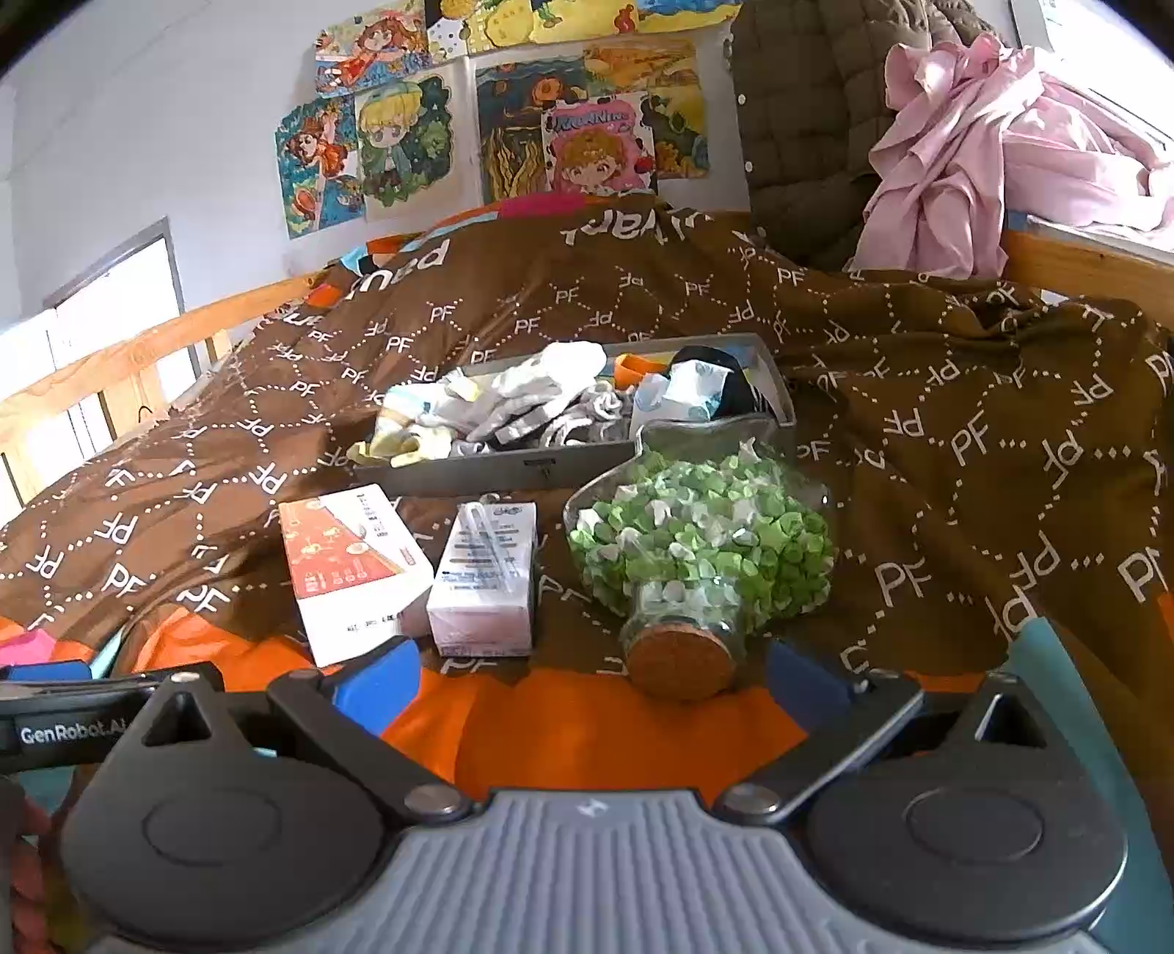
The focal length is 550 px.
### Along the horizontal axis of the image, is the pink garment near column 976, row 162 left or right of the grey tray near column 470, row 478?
right

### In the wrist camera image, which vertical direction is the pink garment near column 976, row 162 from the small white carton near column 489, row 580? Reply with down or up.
up

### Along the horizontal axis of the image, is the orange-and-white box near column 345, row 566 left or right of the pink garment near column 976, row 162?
left

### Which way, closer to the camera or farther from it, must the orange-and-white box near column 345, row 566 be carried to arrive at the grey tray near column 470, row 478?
farther

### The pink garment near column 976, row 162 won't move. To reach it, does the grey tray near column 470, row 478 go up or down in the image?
up

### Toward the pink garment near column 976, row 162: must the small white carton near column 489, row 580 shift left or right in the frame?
right

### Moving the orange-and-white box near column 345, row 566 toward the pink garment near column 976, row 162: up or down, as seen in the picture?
up

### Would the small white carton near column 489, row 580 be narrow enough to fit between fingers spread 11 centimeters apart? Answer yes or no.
yes

